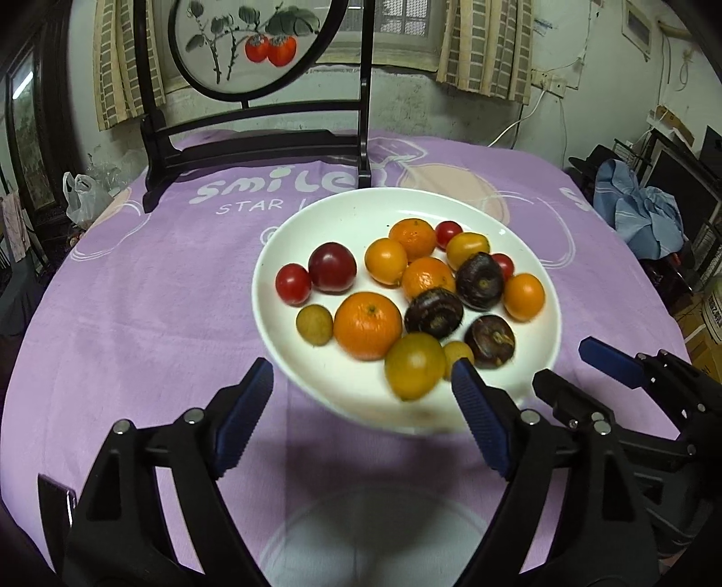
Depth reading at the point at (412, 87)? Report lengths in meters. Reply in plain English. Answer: The z-distance from the camera to the point at (412, 87) is 0.78 m.
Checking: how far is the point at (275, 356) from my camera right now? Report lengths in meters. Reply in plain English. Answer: The estimated depth of the point at (275, 356) from the camera is 0.16 m.
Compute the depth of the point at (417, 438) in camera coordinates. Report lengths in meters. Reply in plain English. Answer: The camera's distance to the point at (417, 438) comes out to 0.16 m.
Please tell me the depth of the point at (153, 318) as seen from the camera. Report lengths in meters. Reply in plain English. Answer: The depth at the point at (153, 318) is 0.20 m.
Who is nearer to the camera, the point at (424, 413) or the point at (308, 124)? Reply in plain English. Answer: From the camera's viewpoint, the closer of the point at (424, 413) and the point at (308, 124) is the point at (424, 413).
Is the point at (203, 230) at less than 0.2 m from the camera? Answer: No
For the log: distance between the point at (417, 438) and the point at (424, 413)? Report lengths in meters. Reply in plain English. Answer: In the real scene, the point at (417, 438) and the point at (424, 413) are separated by 0.02 m, point to point.
